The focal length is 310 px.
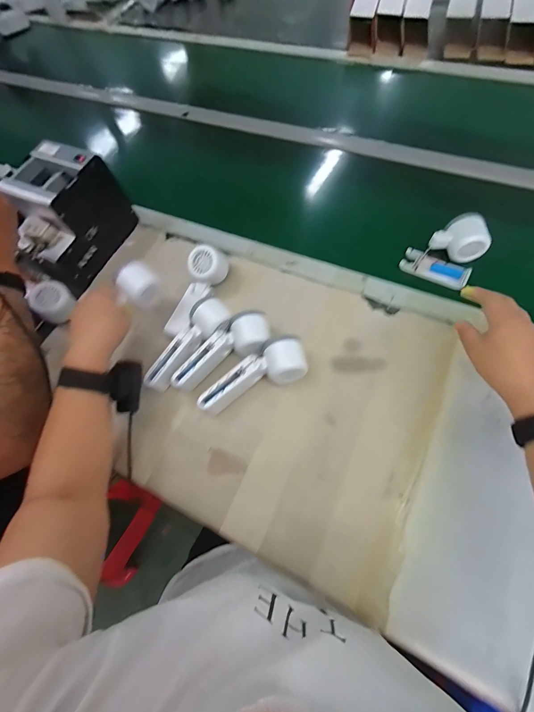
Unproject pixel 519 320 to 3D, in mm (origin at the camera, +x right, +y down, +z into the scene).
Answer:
(283, -40, 352)

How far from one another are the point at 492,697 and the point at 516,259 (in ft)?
2.551

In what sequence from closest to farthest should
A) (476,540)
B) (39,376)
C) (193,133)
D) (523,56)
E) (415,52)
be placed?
(476,540) → (39,376) → (523,56) → (415,52) → (193,133)

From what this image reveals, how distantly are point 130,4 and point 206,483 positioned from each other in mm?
1443

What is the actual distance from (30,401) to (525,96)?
1170 mm

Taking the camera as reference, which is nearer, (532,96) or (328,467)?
(328,467)

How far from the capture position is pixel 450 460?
0.395 m

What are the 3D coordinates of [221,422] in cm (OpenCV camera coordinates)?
(-6.6, 9.6, 45.1)

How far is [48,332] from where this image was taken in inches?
21.39

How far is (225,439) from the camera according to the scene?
0.443 metres

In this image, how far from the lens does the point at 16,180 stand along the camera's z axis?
0.500 m

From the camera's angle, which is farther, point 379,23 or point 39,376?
point 379,23

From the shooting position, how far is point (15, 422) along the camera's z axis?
369 mm

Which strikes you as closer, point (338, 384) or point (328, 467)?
point (328, 467)

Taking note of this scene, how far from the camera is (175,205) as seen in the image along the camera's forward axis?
1.227 m

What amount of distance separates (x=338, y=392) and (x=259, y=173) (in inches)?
46.68

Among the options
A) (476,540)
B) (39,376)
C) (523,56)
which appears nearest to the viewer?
(476,540)

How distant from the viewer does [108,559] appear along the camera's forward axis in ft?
2.787

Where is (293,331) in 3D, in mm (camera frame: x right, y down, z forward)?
(41, -39, 497)

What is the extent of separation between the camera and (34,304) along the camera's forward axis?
51.0 centimetres

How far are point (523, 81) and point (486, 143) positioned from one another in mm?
129

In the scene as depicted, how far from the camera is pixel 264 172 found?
4.291 ft

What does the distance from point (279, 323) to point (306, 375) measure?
9.9 cm
